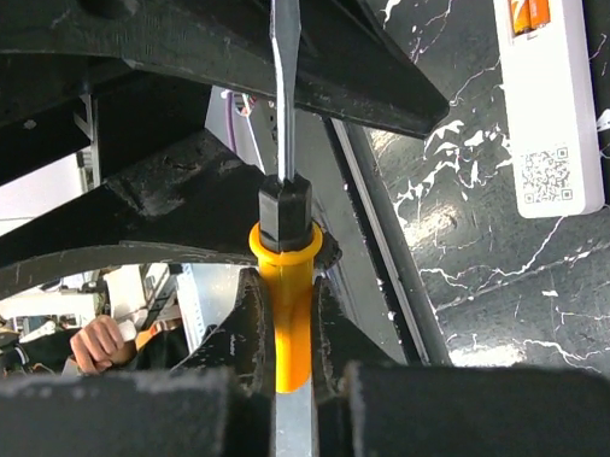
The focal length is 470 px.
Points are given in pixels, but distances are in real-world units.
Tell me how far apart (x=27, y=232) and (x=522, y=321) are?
253 millimetres

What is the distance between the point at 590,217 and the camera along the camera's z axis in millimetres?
233

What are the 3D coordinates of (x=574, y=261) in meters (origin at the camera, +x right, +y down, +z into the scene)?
(0.140, 0.017, 0.243)

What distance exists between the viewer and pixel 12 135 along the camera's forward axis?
0.147 meters

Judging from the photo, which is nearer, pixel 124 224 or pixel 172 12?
pixel 172 12

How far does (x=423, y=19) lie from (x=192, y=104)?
205mm

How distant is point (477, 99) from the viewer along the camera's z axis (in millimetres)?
282

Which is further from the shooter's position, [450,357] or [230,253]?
[450,357]

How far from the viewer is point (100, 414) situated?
3.5 centimetres

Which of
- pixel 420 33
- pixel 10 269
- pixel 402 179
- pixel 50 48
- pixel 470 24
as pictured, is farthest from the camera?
pixel 402 179

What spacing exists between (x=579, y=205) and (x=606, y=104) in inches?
2.01

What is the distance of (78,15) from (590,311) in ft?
0.835

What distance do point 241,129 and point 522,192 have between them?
0.388 meters

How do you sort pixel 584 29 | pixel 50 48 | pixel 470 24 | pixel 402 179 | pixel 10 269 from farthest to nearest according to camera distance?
pixel 402 179 > pixel 470 24 > pixel 584 29 > pixel 10 269 > pixel 50 48

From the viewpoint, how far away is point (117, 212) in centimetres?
16.1

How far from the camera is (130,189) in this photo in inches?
6.60

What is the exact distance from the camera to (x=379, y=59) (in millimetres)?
114

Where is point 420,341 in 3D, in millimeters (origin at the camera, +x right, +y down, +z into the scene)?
(87, 86, 358)

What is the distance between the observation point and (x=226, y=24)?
96 mm

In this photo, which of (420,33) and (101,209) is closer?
(101,209)

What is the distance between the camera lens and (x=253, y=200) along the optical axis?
0.179m

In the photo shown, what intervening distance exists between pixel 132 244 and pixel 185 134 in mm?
52

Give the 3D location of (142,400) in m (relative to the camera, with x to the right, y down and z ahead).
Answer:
(-0.012, 0.013, 0.036)
